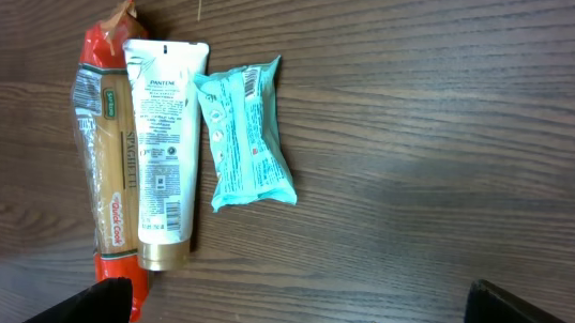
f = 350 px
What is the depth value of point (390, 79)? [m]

0.278 meters

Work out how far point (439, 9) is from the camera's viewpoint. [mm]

262 millimeters

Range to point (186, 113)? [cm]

32.8 centimeters

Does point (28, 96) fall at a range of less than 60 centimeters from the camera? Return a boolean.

True

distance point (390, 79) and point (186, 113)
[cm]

18.5 centimeters

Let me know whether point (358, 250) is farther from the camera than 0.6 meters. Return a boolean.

False

